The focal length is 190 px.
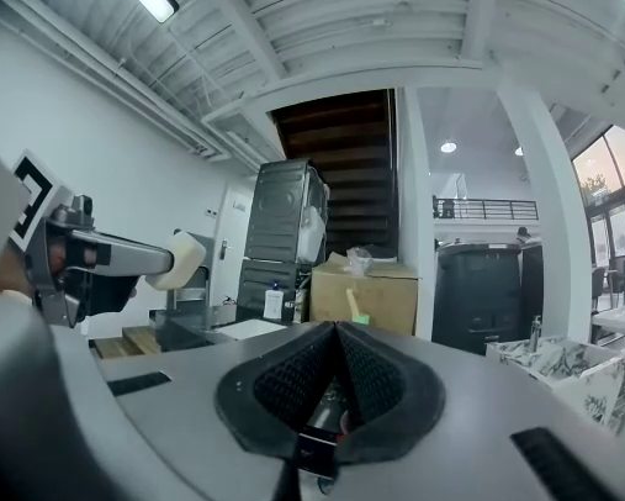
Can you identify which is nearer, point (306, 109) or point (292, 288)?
point (292, 288)

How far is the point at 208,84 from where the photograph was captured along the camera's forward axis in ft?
4.978

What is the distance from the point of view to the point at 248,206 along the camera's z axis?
11.767 ft

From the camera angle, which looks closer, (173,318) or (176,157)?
(173,318)

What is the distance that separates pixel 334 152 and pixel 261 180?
1028 millimetres

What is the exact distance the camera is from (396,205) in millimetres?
2459

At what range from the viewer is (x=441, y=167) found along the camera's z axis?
4759 millimetres

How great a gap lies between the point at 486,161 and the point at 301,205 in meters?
6.448

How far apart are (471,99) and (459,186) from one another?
331.0cm

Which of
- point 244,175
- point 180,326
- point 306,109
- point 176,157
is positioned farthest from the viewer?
point 244,175

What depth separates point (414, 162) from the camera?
3.386ft

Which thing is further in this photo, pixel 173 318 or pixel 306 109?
pixel 306 109

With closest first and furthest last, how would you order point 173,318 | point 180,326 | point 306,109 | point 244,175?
point 180,326, point 173,318, point 306,109, point 244,175

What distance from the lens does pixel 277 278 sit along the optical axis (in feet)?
4.463

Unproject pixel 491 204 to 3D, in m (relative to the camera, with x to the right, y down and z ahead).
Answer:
(5.843, -1.417, 4.379)

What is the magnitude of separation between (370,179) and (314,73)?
130.2cm

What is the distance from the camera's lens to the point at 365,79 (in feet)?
3.739

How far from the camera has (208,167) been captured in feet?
8.671

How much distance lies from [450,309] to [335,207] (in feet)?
6.793

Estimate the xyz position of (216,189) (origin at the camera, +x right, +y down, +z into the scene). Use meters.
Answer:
(-1.604, -0.972, 2.842)

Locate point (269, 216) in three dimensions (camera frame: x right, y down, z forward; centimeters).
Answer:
(-34.7, -26.7, 146.4)

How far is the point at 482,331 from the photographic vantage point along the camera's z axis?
83.4 centimetres

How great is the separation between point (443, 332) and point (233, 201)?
3.478 m
